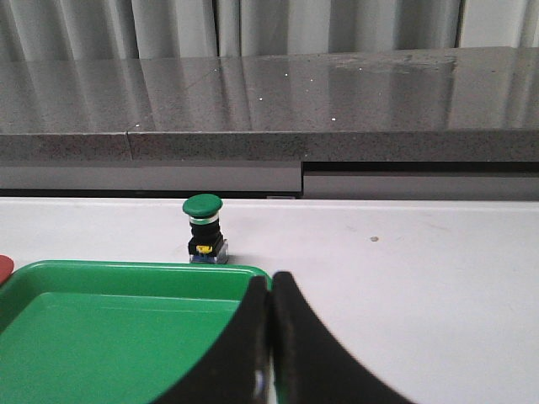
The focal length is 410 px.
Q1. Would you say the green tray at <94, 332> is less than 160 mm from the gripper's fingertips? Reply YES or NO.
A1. NO

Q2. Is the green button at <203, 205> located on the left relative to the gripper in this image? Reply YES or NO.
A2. YES

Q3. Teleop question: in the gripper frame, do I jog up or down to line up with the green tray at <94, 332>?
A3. down

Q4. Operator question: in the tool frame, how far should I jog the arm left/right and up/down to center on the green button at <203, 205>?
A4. left by 66 mm, down by 80 mm

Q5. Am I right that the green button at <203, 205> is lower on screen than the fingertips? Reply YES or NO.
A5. NO

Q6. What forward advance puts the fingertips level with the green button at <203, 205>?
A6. ~267 mm

